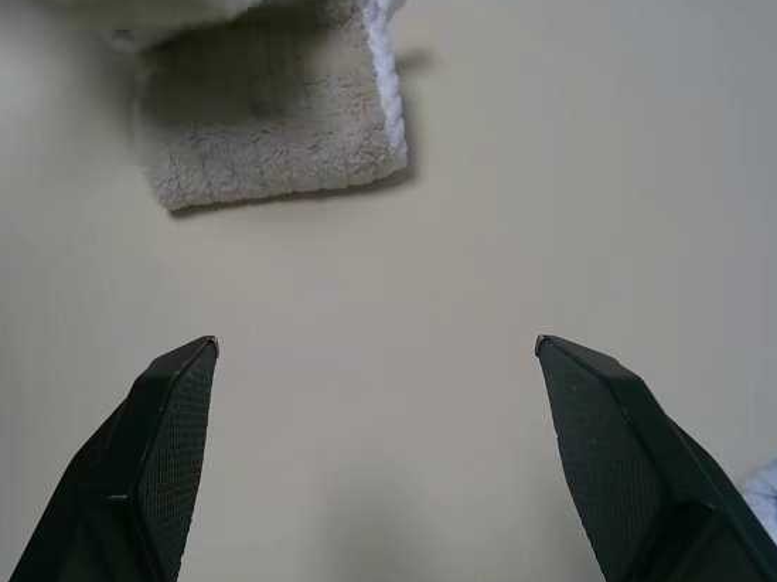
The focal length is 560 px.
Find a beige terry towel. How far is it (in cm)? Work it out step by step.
Position in the image: (271, 104)
Edges: (136, 109), (397, 76)
Span in pixels = sqrt((397 - 136)**2 + (109 - 76)**2) = 263 px
Actual span ~ 12.2 cm
Depth = focal length * actual span / span in pixels = 560 * 12.2 / 263 = 26.0 cm
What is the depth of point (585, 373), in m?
0.10
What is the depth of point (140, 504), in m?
0.08
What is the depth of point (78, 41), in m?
0.30
